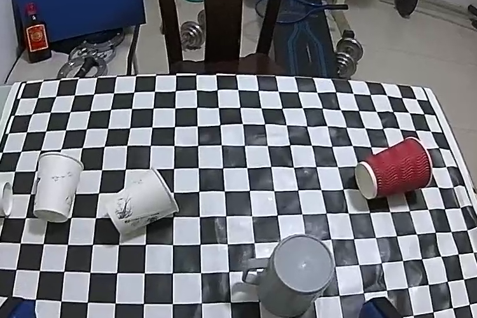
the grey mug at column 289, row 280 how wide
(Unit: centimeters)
7.8
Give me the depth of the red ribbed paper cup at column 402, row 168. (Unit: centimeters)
55.9
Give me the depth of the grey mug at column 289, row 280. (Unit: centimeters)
43.3
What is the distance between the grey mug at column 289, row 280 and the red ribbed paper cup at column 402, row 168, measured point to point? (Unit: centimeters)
28.7
